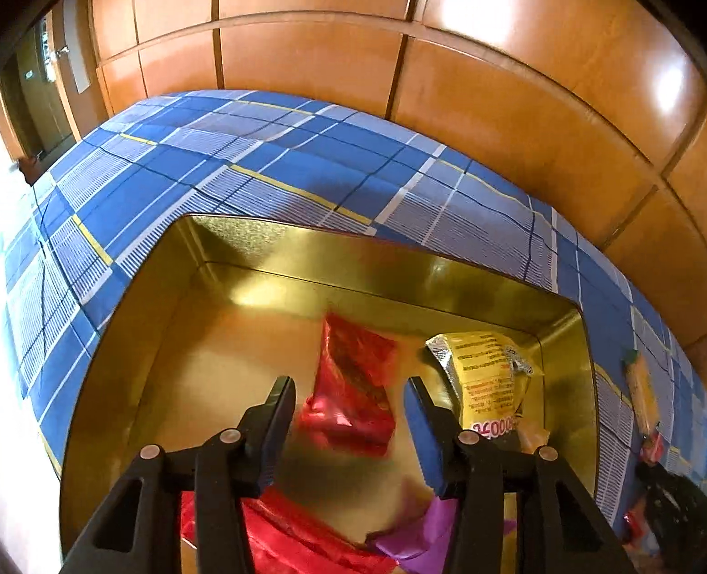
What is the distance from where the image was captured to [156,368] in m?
0.141

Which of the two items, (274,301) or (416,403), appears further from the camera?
(274,301)

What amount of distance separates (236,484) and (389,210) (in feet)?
0.740

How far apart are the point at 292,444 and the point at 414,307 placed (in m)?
0.116

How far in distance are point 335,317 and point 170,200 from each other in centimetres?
20.7

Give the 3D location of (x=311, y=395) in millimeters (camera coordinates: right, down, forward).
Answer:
(-23, 59, 144)

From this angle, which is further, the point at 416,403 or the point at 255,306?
the point at 255,306

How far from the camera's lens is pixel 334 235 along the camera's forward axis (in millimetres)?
152

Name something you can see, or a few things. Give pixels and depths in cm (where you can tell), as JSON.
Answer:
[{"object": "blurred red foil packet", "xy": [355, 392]}, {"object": "shiny gold rectangular tin", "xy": [136, 337], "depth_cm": 12.5}, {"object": "yellow-labelled silver pouch", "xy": [484, 374], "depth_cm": 13.1}]

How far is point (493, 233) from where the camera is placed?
9.51 inches

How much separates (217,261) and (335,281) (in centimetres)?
8.6

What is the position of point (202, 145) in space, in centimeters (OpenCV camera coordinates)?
(-18.6, -18.0, 27.9)

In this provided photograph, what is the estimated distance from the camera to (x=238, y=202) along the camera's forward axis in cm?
22.5

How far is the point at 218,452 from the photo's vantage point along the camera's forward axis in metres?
0.060

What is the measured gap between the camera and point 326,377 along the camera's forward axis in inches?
5.44

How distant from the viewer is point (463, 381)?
0.449 feet

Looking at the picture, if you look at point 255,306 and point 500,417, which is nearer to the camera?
point 500,417

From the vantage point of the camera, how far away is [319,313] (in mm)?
177
